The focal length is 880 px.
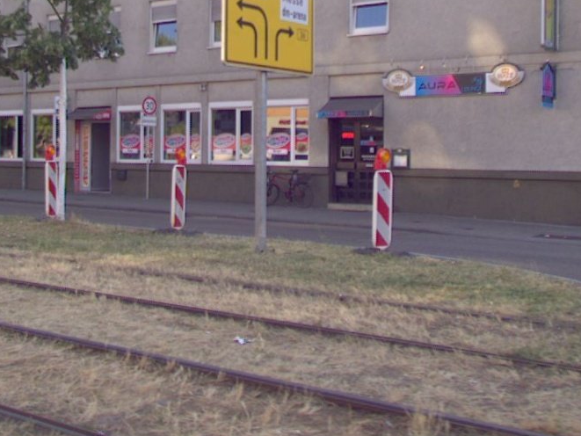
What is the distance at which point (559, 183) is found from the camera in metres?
20.9

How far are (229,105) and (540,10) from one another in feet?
31.3

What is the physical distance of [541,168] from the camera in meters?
21.0

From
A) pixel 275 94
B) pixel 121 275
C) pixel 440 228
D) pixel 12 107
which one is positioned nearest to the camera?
pixel 121 275

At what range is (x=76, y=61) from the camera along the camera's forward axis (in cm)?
1608

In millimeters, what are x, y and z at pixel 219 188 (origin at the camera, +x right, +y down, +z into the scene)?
(-2174, -880, 26575)

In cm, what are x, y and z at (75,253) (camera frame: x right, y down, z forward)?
(-306, 49, 1236)

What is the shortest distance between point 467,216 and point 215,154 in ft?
27.1

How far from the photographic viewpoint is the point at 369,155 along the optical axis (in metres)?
23.9

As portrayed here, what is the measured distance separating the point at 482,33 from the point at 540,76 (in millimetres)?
1795

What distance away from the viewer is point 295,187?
24579 mm

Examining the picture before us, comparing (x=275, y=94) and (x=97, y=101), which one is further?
(x=97, y=101)

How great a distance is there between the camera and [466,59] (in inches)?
858

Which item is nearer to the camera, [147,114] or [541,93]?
[541,93]

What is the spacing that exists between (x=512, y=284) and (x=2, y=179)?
2620cm

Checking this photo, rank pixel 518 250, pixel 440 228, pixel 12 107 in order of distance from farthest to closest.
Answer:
1. pixel 12 107
2. pixel 440 228
3. pixel 518 250

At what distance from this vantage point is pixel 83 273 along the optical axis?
34.7 ft

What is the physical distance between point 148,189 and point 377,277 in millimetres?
18761

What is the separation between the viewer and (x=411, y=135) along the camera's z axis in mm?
22824

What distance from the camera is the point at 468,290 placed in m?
9.34

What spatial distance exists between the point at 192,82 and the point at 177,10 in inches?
92.8

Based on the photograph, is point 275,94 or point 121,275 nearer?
point 121,275

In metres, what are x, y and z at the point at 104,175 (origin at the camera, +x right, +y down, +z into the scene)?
(-6.75, -1.51, 31.37)
